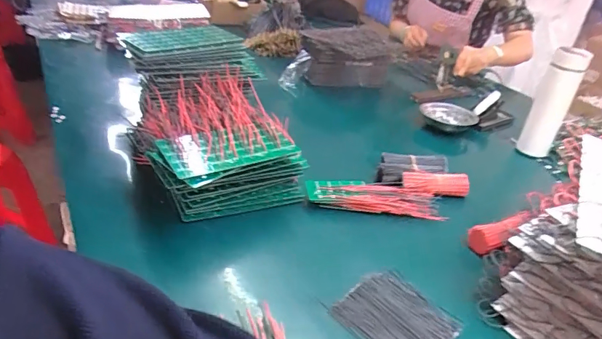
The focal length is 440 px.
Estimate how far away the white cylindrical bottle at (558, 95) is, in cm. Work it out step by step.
Endpoints: (576, 47), (527, 155)
Actual span ≈ 24.4 cm
Apparent span = √((576 - 527)² + (155 - 47)²) = 119 px
Depth = focal length × actual span / apparent span = 440 × 24.4 / 119 = 90.2 cm
